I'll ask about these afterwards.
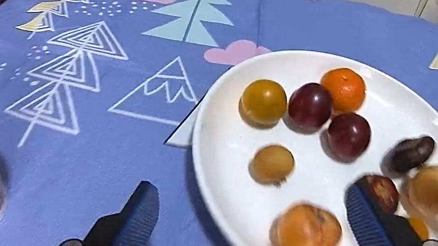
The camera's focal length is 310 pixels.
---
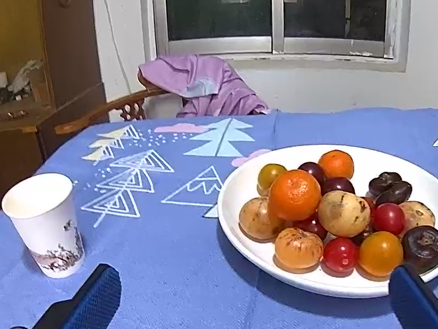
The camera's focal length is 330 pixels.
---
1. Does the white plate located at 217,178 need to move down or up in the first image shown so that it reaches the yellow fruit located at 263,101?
up
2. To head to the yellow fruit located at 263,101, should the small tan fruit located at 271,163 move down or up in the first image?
up
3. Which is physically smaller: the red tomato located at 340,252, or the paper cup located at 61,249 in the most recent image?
the red tomato
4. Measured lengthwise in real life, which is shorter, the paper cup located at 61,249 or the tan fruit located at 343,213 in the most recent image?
the tan fruit
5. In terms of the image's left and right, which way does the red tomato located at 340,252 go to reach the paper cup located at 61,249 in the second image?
left
